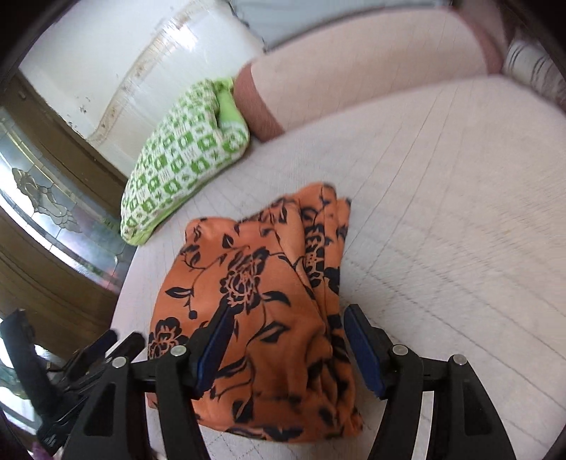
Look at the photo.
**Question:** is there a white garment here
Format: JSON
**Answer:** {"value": false}

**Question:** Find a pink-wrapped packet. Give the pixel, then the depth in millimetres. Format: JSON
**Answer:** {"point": null, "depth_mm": null}

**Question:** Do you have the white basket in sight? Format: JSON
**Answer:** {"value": false}

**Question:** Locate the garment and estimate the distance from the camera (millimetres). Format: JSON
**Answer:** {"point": [262, 311], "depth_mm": 152}

